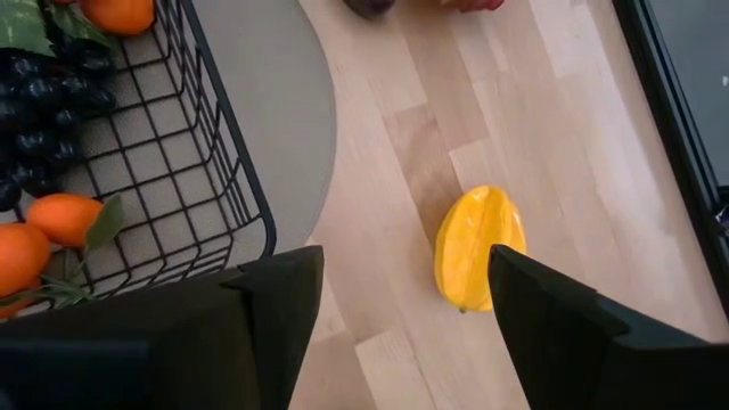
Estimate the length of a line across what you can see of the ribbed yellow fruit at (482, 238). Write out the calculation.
Actual size ~ 9.1 cm
Edges: (447, 298), (507, 197)
Size in the image = sqrt((507 - 447)**2 + (298 - 197)**2) = 117 px
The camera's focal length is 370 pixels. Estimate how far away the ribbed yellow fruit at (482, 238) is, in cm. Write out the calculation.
Distance from the camera = focal length * actual size / size in the image = 370 * 9.1 / 117 = 28.8 cm
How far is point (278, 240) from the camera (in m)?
0.29
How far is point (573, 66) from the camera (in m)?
0.37
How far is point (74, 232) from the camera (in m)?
0.22
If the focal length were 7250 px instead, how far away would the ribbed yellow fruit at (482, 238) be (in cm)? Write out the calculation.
Distance from the camera = focal length * actual size / size in the image = 7250 * 9.1 / 117 = 563.9 cm
